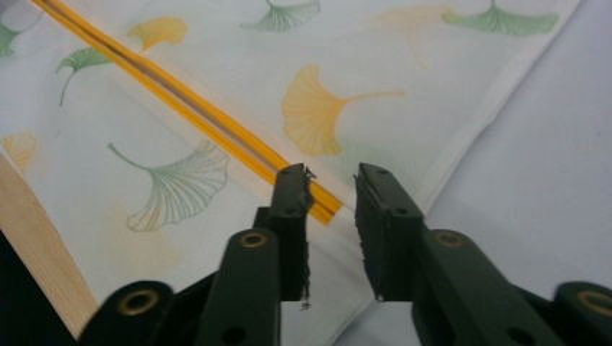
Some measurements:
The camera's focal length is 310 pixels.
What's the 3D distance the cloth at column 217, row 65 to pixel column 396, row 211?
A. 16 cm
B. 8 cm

A

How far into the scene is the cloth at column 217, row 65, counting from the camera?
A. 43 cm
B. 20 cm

B

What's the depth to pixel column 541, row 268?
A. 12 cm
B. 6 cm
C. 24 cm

A

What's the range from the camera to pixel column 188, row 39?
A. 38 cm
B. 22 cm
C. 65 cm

B

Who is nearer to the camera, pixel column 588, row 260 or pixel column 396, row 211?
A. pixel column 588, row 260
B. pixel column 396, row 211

B

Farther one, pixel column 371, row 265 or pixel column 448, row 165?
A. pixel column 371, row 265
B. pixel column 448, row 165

B

